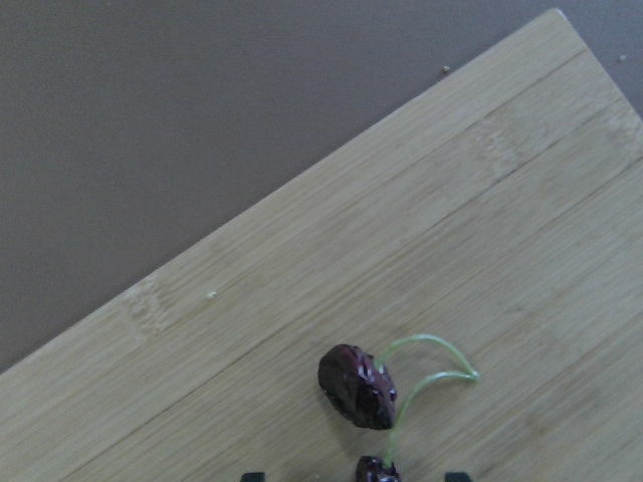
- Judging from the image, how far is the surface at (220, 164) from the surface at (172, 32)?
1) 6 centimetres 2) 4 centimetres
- 1
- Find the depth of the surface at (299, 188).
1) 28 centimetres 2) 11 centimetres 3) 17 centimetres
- 3
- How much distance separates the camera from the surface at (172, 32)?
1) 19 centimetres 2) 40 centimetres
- 1
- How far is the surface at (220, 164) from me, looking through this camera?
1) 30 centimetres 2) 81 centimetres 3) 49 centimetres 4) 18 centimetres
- 4
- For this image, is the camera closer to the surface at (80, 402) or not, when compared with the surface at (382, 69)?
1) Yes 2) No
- 1
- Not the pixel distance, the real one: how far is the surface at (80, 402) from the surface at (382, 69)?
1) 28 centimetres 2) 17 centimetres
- 2
